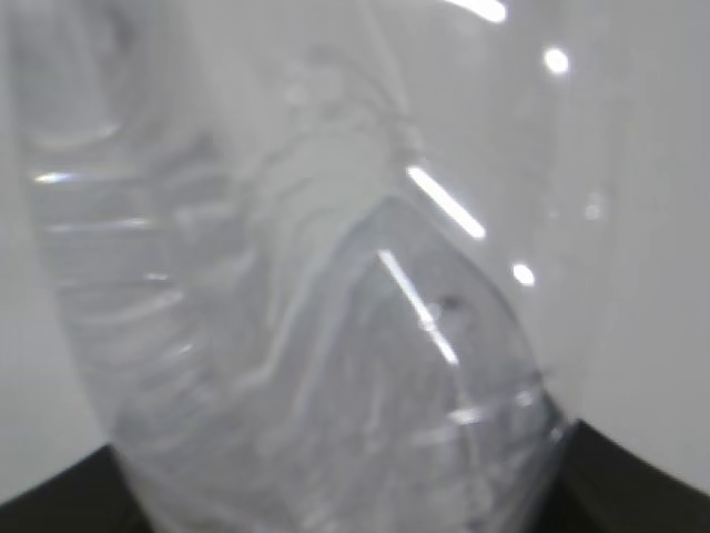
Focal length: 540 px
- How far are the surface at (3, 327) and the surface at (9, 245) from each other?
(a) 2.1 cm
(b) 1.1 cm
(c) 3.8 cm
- (c)
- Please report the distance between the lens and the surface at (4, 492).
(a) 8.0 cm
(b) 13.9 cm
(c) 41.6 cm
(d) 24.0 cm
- (d)
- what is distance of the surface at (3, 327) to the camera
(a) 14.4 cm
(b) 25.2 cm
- (b)
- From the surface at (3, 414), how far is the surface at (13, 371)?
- 1.9 cm.
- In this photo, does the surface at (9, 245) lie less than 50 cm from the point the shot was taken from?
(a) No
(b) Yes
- (b)
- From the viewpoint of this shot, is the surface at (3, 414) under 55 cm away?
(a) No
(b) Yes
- (b)
